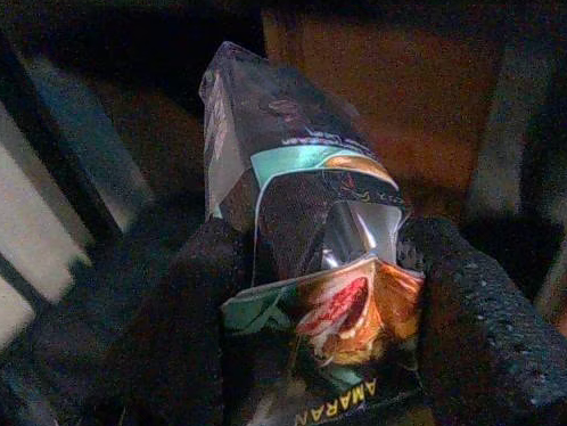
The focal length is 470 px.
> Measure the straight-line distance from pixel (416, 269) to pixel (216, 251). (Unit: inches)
Just about 1.3 inches.
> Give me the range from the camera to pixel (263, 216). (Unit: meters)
Pixel (263, 216) sits about 0.086 meters away.
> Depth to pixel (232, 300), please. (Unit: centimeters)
Depth: 7.1 centimeters.
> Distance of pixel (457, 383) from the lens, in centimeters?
That's 7.1 centimeters.
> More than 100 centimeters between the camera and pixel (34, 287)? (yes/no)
No
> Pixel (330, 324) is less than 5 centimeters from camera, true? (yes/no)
No
